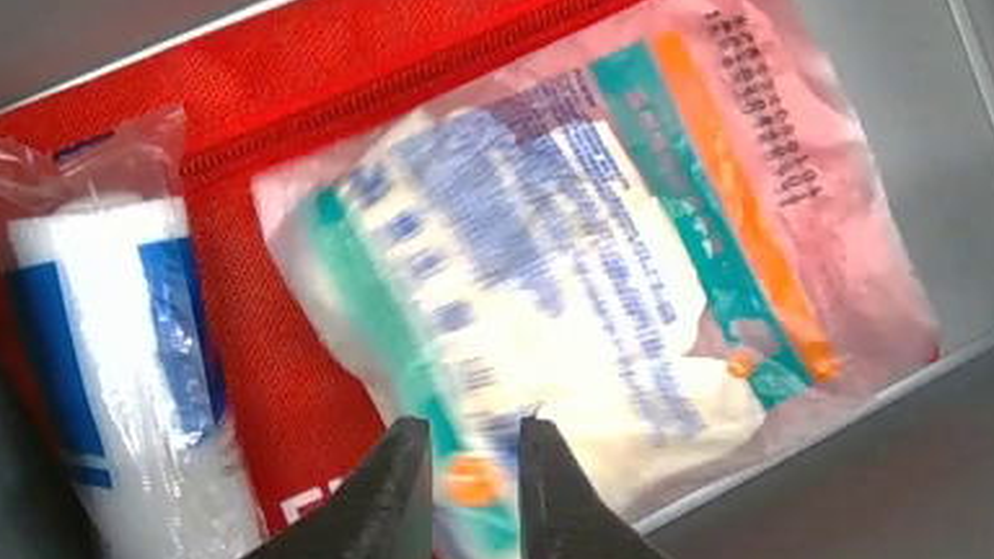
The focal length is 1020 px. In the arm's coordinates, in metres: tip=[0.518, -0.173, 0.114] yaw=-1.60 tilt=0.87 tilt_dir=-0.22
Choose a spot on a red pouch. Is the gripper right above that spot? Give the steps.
Red pouch: at (350, 55)
Spot straight below the gripper: (434, 404)
Gap right in the image ≈ -0.015 m
Gap up in the image ≈ 0.070 m
Image right, in the arm's axes = (cos(yaw), sin(yaw)) = (cos(-1.60), sin(-1.60)) = (-0.029, -1.000)
Image up, in the arm's axes = (-sin(yaw), cos(yaw)) = (1.000, -0.029)
Move = gap right · image right + gap up · image up = -0.015 · (-0.029, -1.000) + 0.070 · (1.000, -0.029) = (0.070, 0.013) m
New position = tip + move = (0.518, -0.173) + (0.070, 0.013) = (0.588, -0.160) m
Distance to move = √(0.070² + 0.013²) = 0.071 m
Lined up (within 0.02 m)? 0.071 ≥ 0.02, so no
